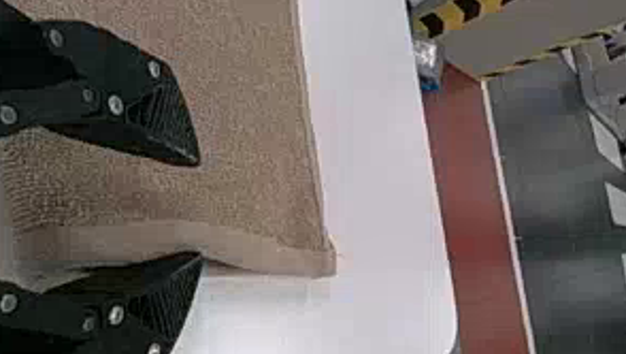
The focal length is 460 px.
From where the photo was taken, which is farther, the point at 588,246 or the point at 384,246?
the point at 588,246

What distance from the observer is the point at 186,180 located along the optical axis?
0.232m

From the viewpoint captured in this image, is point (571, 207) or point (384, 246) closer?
point (384, 246)

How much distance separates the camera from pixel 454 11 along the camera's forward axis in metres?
2.155

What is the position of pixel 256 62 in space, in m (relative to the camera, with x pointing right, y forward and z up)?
(-0.032, 0.282, 0.067)

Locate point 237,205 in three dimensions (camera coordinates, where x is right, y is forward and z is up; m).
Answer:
(-0.039, 0.249, -0.016)

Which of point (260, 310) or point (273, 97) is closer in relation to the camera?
point (260, 310)

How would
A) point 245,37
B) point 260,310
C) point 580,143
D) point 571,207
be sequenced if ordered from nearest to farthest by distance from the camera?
point 260,310, point 245,37, point 571,207, point 580,143

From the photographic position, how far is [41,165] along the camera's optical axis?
0.192 m

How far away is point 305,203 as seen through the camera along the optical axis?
0.280 m

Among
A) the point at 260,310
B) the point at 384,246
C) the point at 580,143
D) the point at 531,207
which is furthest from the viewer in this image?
the point at 580,143

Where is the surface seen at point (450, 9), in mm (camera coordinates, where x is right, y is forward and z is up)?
(648, 2163, 783)

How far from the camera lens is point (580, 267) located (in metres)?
3.780

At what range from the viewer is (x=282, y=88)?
29.2 centimetres

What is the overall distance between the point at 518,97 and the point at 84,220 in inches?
151.65

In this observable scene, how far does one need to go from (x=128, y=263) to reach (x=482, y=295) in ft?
7.734

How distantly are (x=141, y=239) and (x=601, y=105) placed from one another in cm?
725.4

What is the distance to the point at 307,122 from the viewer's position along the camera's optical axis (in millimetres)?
300

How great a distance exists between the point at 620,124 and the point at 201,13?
8.446 meters

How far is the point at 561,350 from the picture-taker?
2958 mm

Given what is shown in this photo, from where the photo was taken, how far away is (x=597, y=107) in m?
5.976

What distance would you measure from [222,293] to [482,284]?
91.69 inches

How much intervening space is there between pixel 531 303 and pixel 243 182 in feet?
9.796
